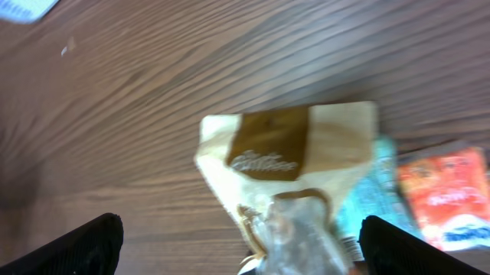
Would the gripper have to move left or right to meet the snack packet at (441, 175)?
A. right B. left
A.
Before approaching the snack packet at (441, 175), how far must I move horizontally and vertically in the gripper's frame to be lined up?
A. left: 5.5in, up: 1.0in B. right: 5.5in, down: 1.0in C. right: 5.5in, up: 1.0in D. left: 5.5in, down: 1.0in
B.
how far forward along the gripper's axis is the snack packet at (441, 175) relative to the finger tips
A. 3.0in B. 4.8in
A.
